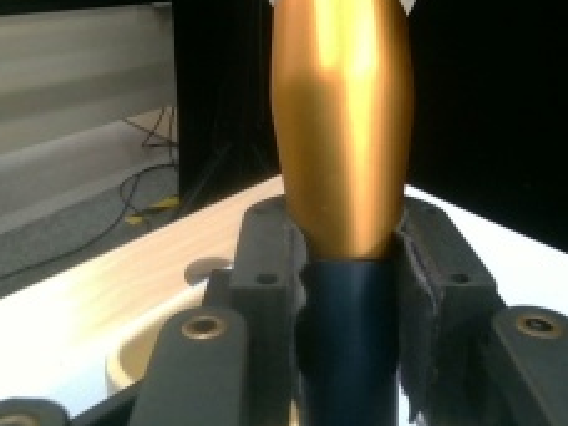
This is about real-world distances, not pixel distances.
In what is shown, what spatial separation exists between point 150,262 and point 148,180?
1.501 meters

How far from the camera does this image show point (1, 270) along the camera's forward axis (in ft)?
4.617

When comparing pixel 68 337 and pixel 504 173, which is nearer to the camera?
pixel 68 337

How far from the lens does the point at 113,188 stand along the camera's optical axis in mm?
1835

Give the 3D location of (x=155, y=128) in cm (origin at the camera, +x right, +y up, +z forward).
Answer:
(-50.2, 33.2, 212.3)

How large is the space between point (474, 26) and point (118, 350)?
820mm

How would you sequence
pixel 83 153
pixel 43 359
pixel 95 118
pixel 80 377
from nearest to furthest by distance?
pixel 80 377 < pixel 43 359 < pixel 95 118 < pixel 83 153

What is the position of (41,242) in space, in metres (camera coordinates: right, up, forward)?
(-0.685, -0.084, 1.532)

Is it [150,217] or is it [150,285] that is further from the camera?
[150,217]

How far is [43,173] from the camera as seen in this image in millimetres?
1776

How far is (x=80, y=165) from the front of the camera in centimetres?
186.5

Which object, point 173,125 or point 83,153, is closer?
point 83,153

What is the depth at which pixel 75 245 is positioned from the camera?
1544 millimetres

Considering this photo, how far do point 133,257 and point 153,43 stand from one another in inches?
52.86

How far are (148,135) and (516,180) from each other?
5.081 ft

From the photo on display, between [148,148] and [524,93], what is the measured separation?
152.9 centimetres

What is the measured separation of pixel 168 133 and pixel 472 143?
1.450 m

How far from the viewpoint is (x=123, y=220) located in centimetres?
167.9

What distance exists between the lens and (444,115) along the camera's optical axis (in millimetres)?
935

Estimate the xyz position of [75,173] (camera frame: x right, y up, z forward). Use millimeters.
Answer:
(-701, 135, 1828)

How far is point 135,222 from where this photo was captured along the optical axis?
65.84 inches

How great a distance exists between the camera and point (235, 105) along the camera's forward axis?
1.503 m

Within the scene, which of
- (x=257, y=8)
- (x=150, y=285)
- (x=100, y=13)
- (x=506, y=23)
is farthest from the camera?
(x=100, y=13)
